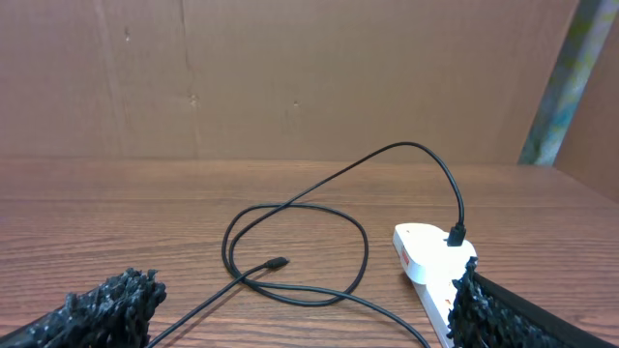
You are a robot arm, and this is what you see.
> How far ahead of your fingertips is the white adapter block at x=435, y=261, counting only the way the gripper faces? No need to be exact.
Along the tool axis, the white adapter block at x=435, y=261 sits beyond the tool tip by 0.17 m.
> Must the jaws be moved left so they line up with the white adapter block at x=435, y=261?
No.
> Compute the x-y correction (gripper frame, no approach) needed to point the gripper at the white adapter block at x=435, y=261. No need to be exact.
Aligning the claw with the white adapter block at x=435, y=261 in the end effector's frame takes 0.12 m to the right and 0.13 m down.
